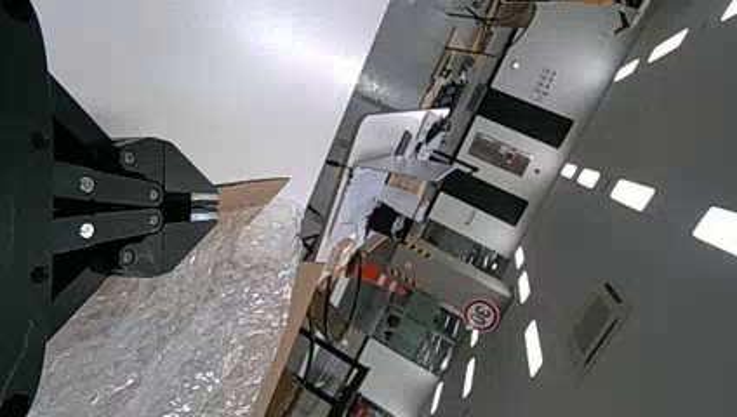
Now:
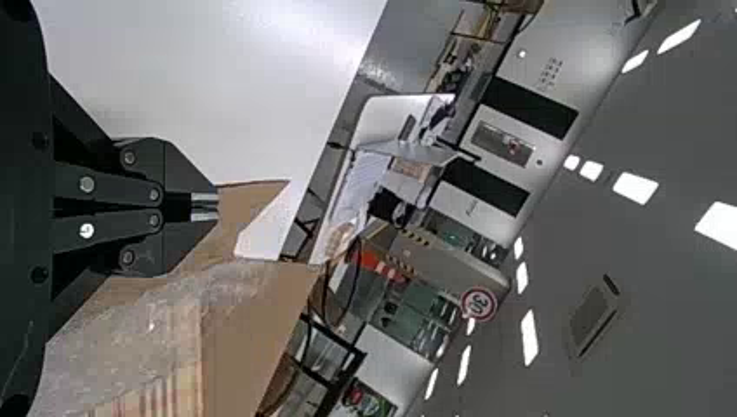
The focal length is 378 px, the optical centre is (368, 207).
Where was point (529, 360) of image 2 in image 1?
[534, 370]
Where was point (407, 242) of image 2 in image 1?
[408, 254]
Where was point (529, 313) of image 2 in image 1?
[532, 323]
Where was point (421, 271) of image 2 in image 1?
[423, 284]
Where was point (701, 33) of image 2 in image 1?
[689, 42]
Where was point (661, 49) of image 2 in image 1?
[651, 58]
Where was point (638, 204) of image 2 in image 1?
[636, 210]
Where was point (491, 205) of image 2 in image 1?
[490, 216]
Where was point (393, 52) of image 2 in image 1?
[389, 71]
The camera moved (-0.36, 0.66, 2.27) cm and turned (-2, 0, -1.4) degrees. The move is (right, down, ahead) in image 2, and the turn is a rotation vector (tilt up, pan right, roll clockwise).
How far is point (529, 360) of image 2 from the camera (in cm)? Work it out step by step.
Same point in image 1: (534, 370)
Lens distortion: small
With the camera's turn undone = (534, 370) rotated by (2, 0, 1.4) degrees = (528, 359)
Parallax in x = 528 − 529 = -1 px, too small to triangulate
Depth by eye ≈ 481.8 cm
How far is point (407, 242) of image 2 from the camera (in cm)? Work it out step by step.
Same point in image 1: (408, 254)
Lens distortion: small
With the camera's turn undone = (408, 254) rotated by (2, 0, 1.4) degrees = (407, 242)
Parallax in x = 407 − 407 = 0 px, too small to triangulate
Depth by eye ≈ 847.0 cm
